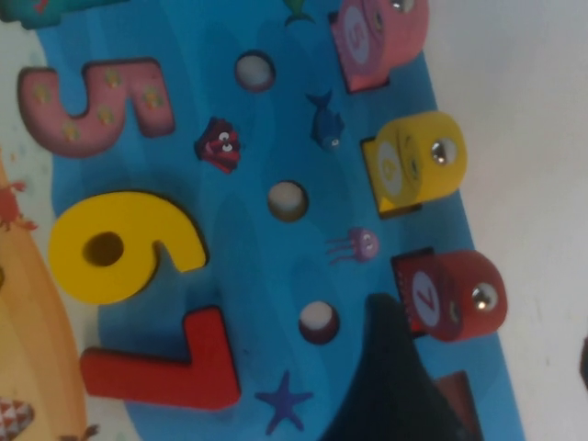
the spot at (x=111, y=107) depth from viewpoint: 16.2 cm
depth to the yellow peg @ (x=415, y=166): 14.2 cm
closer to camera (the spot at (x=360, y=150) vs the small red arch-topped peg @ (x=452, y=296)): the small red arch-topped peg @ (x=452, y=296)
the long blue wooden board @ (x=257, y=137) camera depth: 16.6 cm
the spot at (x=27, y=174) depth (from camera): 15.8 cm
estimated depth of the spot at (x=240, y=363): 16.1 cm
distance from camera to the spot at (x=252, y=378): 16.1 cm
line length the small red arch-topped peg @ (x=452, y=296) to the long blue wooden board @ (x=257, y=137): 7.2 cm
